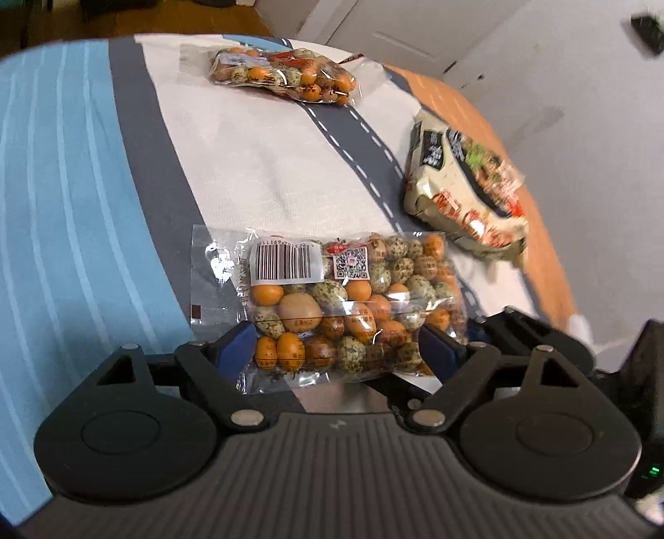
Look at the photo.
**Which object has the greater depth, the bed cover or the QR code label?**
the bed cover

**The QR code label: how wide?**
2.1 centimeters

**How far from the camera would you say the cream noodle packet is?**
25.8 centimeters

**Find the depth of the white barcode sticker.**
16.0 centimeters

